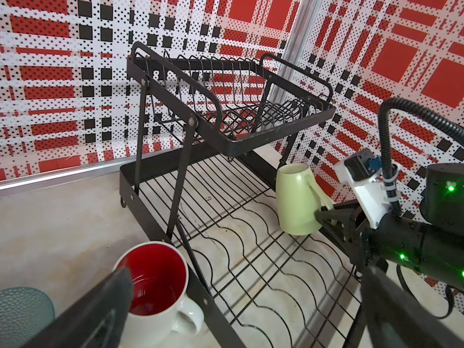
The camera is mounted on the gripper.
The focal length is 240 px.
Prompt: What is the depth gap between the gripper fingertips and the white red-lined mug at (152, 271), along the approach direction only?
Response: 15 cm.

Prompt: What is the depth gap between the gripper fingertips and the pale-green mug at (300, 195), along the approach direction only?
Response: 27 cm.

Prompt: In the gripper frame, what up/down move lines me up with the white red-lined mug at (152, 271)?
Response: Down 20 cm.

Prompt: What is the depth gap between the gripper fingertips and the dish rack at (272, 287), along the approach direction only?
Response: 18 cm.

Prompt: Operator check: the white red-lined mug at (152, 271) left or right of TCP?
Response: Left.

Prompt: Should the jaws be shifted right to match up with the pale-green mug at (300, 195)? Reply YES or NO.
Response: YES.

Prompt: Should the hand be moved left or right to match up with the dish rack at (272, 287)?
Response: Right.

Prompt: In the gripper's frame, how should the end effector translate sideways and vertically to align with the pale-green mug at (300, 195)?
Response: Right 10 cm, down 17 cm.

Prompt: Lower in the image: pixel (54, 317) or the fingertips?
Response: Pixel (54, 317).

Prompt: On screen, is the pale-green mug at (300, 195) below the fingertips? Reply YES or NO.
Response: NO.

